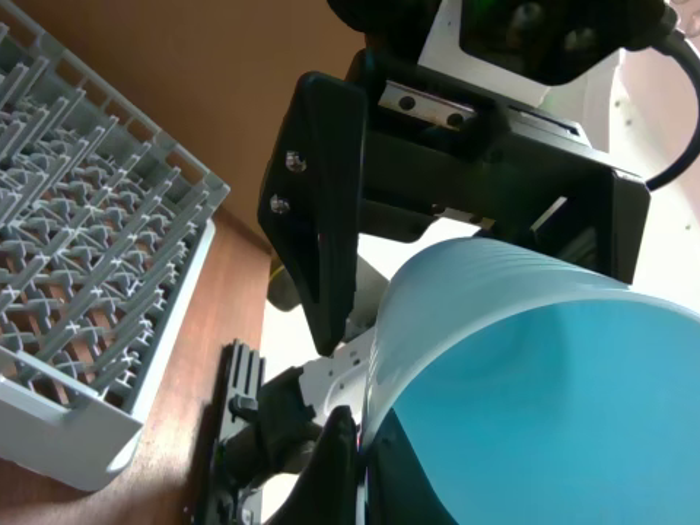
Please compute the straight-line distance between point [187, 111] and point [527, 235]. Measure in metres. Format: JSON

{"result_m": 0.690}

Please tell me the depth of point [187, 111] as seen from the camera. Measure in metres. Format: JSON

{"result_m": 0.766}

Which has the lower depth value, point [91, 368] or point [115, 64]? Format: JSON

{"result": "point [91, 368]"}

